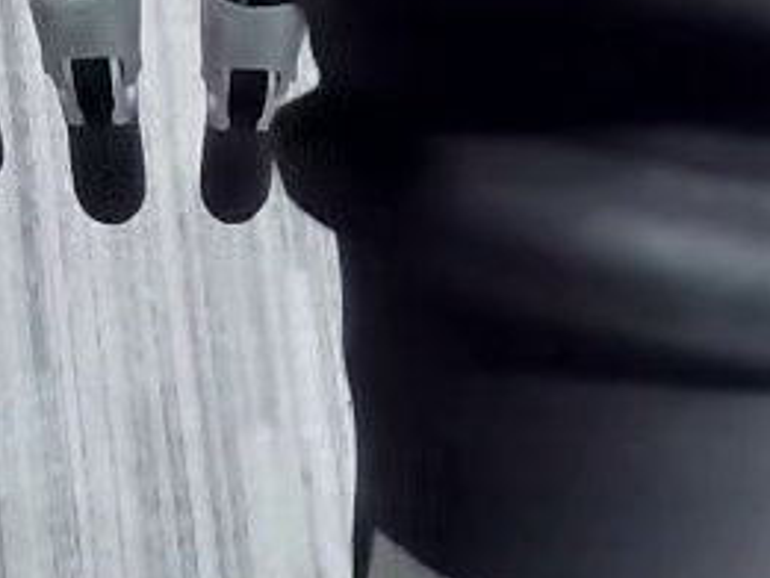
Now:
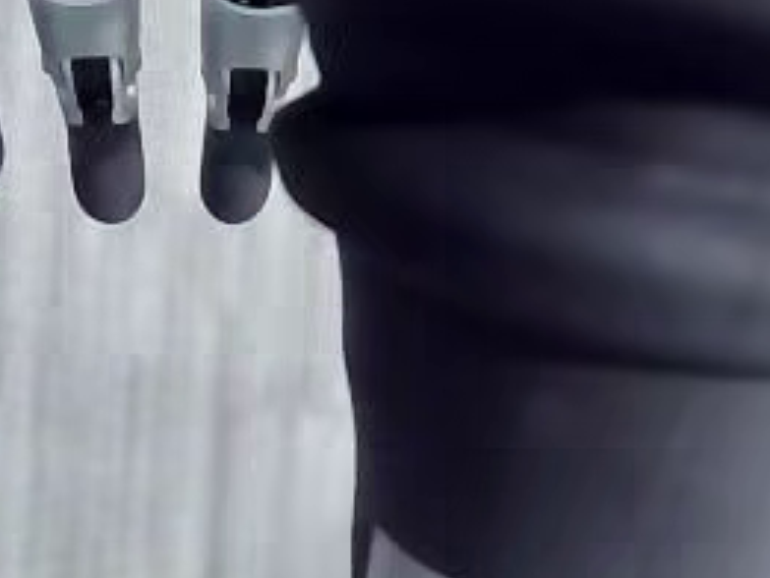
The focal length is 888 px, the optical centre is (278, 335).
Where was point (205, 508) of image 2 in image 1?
out of view
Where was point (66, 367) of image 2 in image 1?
hidden
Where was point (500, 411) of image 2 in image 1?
on the gripper
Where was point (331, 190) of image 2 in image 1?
on the gripper
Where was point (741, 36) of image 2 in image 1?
on the gripper
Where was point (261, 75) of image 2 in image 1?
on the gripper
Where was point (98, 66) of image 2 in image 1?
on the gripper
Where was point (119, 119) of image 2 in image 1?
on the gripper
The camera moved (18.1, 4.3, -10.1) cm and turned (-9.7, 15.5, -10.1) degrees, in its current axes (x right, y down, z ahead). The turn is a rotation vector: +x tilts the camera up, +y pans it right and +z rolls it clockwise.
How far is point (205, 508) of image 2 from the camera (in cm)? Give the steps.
Match in image 1: out of view, so can't triangulate
Estimated depth ≈ 84.9 cm
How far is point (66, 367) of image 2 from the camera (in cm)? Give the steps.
Match in image 1: hidden, so can't triangulate
Estimated depth ≈ 72.1 cm
